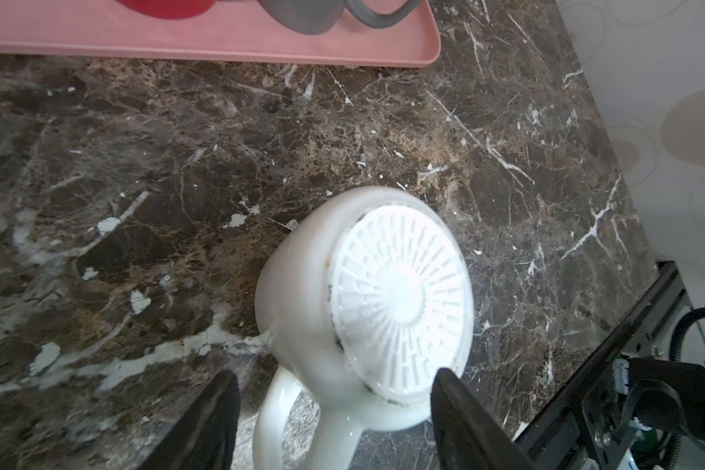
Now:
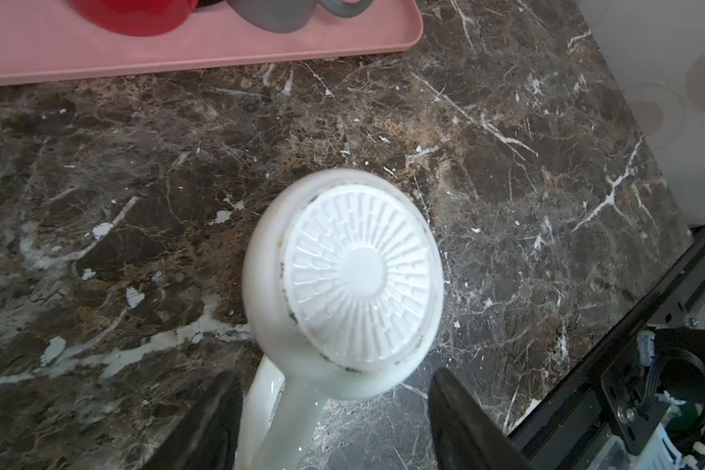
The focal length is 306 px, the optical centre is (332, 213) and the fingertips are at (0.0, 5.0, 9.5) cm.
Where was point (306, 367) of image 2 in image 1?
[347, 398]
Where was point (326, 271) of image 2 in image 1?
[370, 296]
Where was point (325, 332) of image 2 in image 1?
[368, 361]
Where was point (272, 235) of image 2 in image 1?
[317, 254]
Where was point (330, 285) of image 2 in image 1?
[373, 310]
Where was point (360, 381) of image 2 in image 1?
[400, 413]
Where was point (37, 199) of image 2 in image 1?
[36, 185]
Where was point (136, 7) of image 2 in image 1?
out of view
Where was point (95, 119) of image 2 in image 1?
[107, 102]
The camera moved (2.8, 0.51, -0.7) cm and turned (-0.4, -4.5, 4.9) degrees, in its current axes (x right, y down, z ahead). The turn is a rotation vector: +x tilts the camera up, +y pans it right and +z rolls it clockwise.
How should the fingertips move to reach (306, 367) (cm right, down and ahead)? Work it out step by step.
In image 1: (347, 398)
Lens distortion: small
With the camera's turn undone = (347, 398) rotated by (0.4, 4.5, -4.9) degrees = (387, 394)
Shift in x = 387 - 306 = 81 px
Pixels from centre = 387 - 332 = 55 px
Depth = (focal length × move right - pixels from centre × move ahead) / shift = (306 × 2.8 - 55 × (-0.7)) / 81 = (856.8 - (-38.5)) / 81 = 895.3 / 81 = 11.1 cm
Right of the camera ≈ -0.9 cm
Down from the camera ≈ 5.2 cm
From the fingertips = (right, down, depth) - fingertips = (-0.9, 5.2, 11.1) - (0.0, 5.0, 9.5) = (-0.9, 0.2, 1.6) cm
Between the fingers? maybe
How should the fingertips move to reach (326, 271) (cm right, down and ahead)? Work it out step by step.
In image 1: (370, 296)
Lens distortion: small
With the camera's turn undone = (370, 296) rotated by (0.4, 4.5, -4.9) degrees = (402, 290)
Shift in x = 402 - 326 = 76 px
Pixels from centre = 402 - 332 = 70 px
Depth = (focal length × move right - pixels from centre × move ahead) / shift = (306 × 2.8 - 70 × (-0.7)) / 76 = (856.8 - (-49)) / 76 = 905.8 / 76 = 11.9 cm
Right of the camera ≈ -0.2 cm
Down from the camera ≈ 2.1 cm
From the fingertips = (right, down, depth) - fingertips = (-0.2, 2.1, 11.9) - (0.0, 5.0, 9.5) = (-0.2, -2.9, 2.4) cm
Between the fingers? no
